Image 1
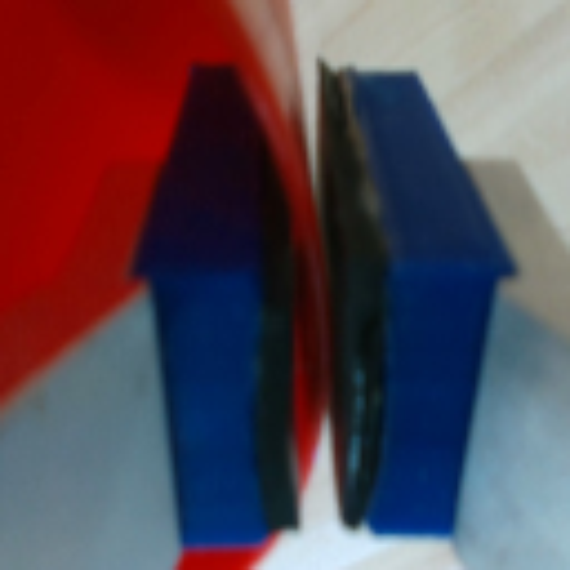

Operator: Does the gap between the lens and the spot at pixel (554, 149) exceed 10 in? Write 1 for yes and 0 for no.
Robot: 0
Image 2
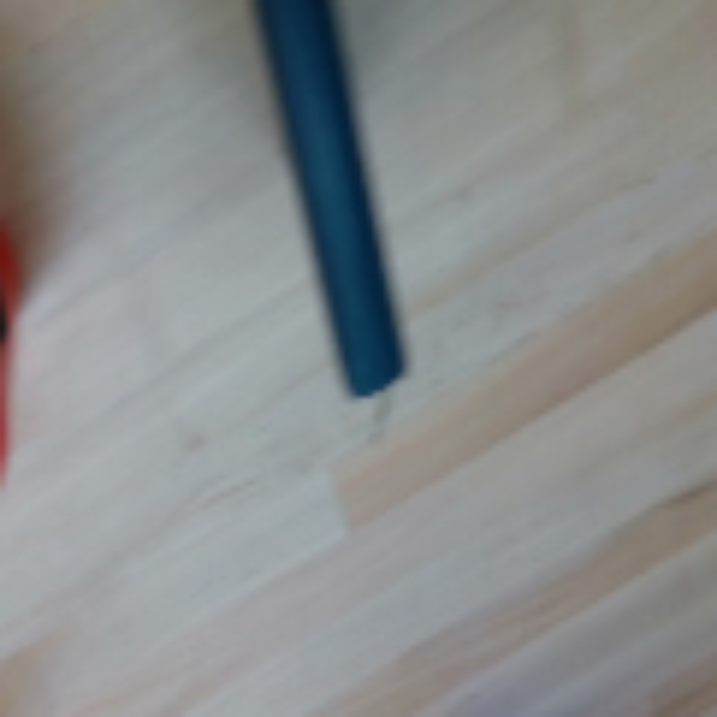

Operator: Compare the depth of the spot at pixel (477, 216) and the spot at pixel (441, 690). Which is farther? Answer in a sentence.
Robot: The spot at pixel (441, 690) is the farther one.
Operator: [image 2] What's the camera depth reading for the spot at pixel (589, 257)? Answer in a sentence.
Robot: I'd estimate 14.4 in.
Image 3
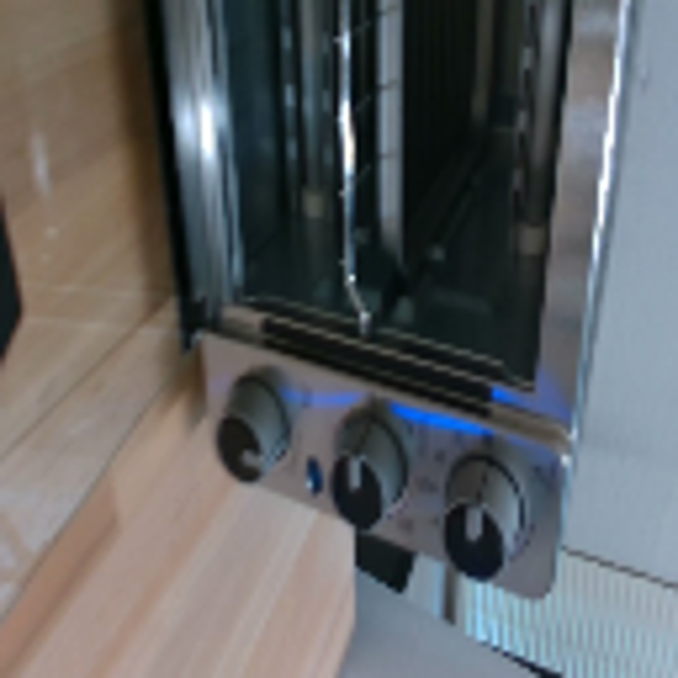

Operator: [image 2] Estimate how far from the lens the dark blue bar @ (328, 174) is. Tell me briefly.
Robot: 7.3 in or so.
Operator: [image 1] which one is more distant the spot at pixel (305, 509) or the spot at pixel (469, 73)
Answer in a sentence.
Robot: My answer is the spot at pixel (305, 509).
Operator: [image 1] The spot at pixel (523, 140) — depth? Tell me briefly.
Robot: Somewhere near 6.3 in.
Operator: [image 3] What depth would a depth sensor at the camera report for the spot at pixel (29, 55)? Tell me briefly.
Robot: 10.4 in from the camera.
